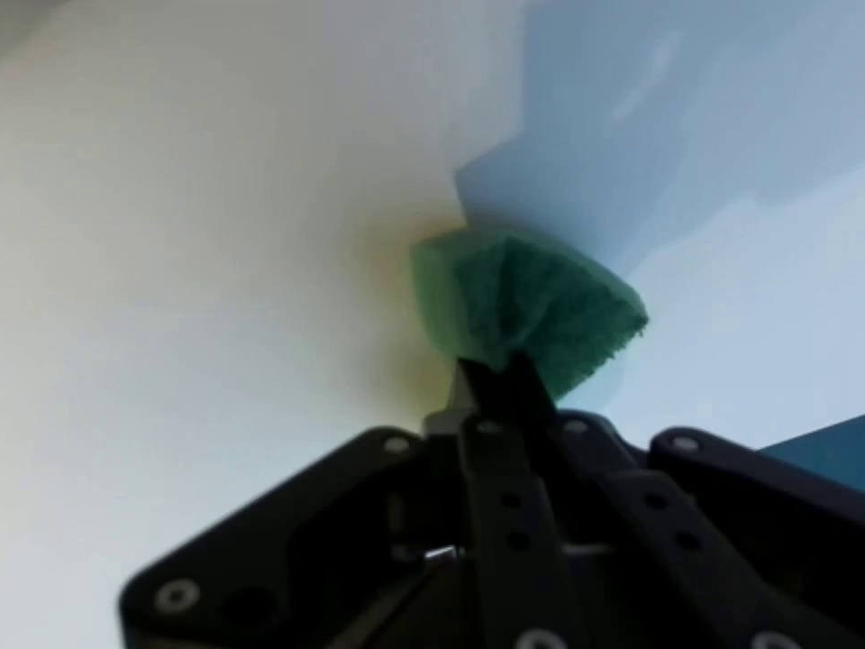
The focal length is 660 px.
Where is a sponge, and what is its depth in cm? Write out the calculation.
Location: (555, 302)
Edge pixels: (411, 263), (624, 347)
Apparent size = sqrt((624 - 411)**2 + (347 - 263)**2) = 229 px
True size ~ 5.8 cm
Distance = focal length * true size / apparent size = 660 * 5.8 / 229 = 16.7 cm
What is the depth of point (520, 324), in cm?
15.5
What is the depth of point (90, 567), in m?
0.219
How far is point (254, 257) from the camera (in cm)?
17.6
